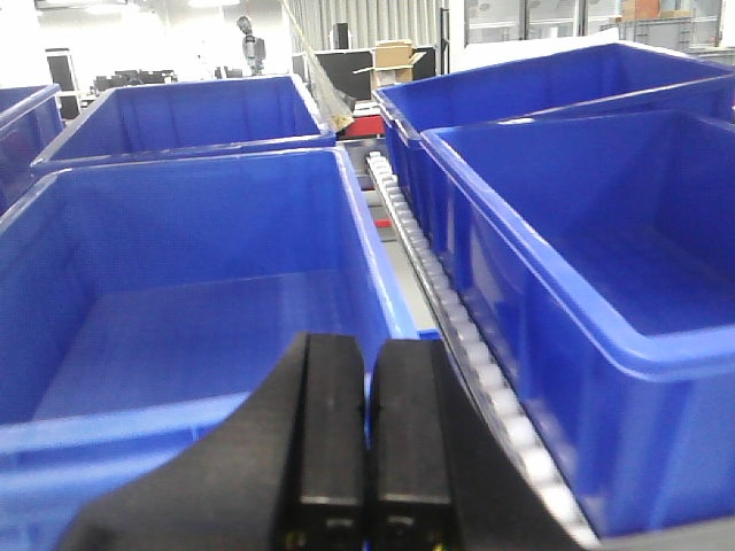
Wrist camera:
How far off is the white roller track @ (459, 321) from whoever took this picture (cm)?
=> 62.2
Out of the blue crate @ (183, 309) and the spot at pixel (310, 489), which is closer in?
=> spot at pixel (310, 489)
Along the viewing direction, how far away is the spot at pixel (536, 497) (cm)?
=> 7.7
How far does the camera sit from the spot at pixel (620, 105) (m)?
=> 0.717
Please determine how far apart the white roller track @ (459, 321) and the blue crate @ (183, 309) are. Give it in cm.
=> 31.2
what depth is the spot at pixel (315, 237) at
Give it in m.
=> 0.686
